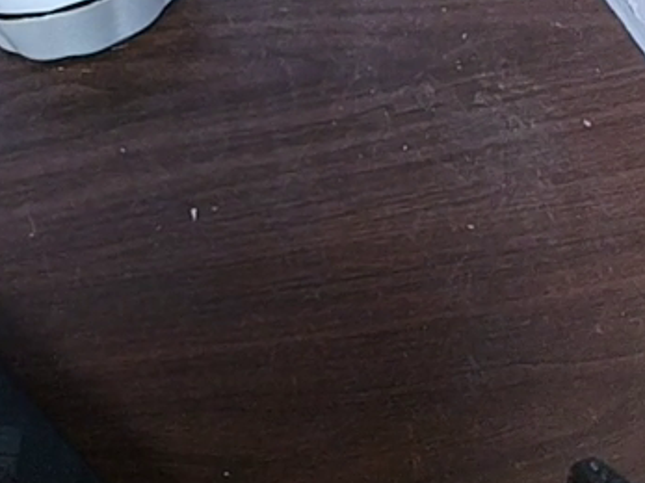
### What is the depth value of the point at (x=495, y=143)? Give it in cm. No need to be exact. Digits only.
28

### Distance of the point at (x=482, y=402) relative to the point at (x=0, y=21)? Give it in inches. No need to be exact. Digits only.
10

